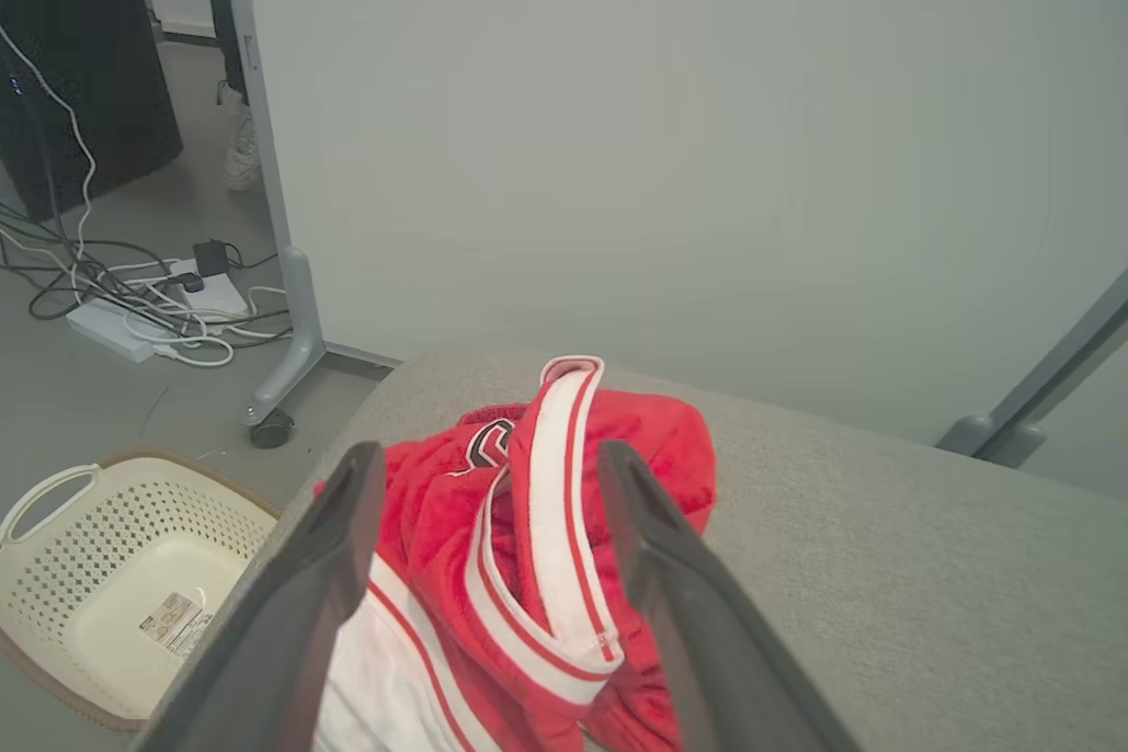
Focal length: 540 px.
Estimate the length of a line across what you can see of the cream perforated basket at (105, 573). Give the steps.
True span ≈ 26.1 cm
Edges: (34, 681), (182, 458)
Apparent span = √((182 − 34)² + (681 − 458)²) = 268 px
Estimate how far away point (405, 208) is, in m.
0.685
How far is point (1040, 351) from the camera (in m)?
0.585
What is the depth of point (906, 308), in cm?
59.6
